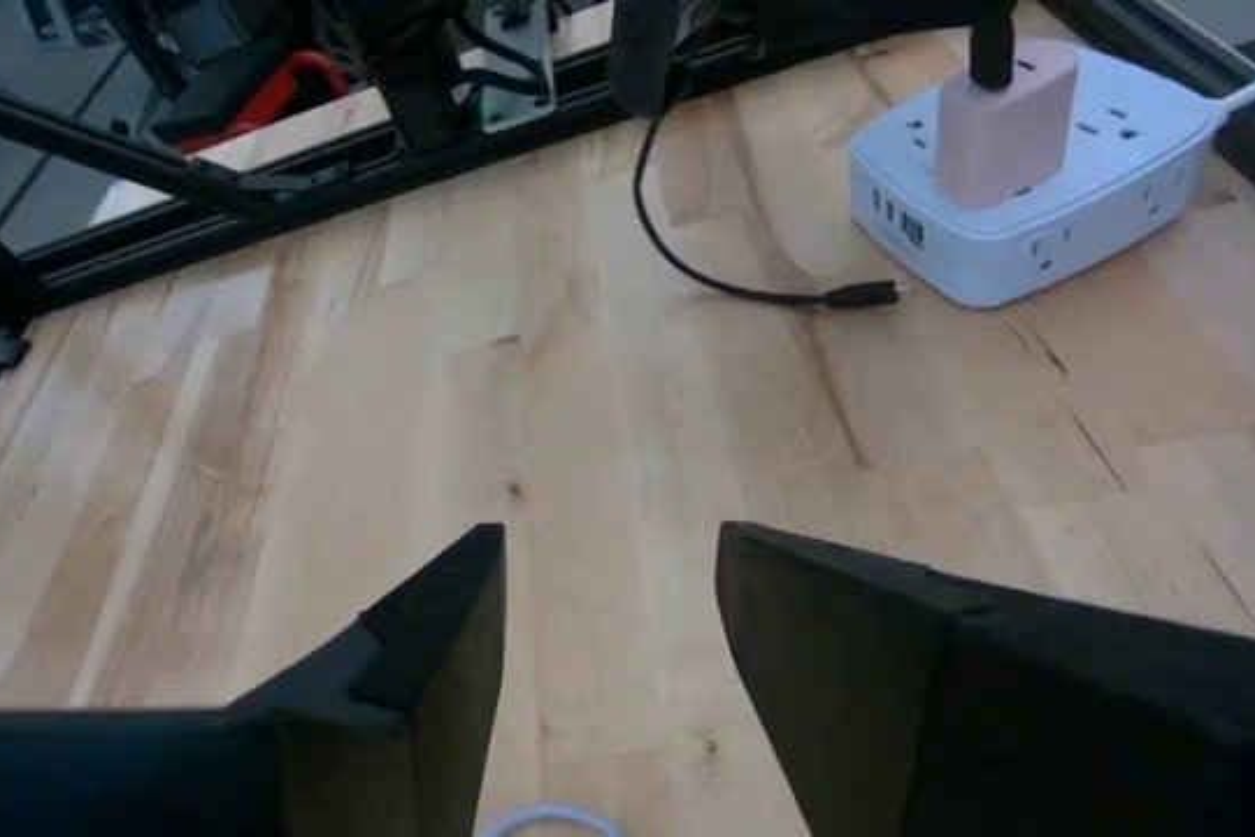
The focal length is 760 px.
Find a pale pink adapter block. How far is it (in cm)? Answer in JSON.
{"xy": [1012, 117], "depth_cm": 26.7}
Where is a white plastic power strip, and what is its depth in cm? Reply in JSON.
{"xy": [1000, 247], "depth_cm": 28.2}
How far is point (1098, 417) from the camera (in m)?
0.267
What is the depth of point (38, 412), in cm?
50.3
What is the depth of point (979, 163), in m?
0.279
